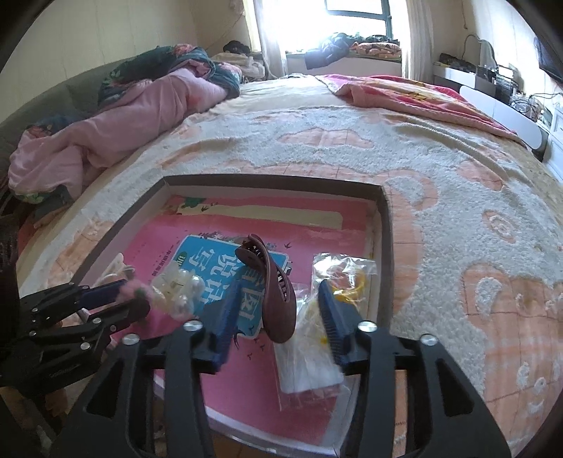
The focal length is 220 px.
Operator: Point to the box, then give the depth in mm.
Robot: column 385, row 225, 166 mm
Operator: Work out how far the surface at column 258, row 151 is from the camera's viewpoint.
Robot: 375 mm
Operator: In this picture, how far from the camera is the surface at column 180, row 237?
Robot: 236 mm
